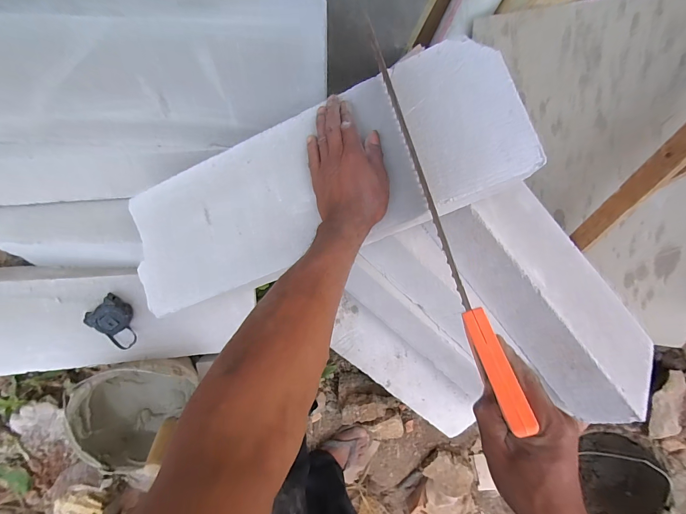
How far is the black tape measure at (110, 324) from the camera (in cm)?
66.6
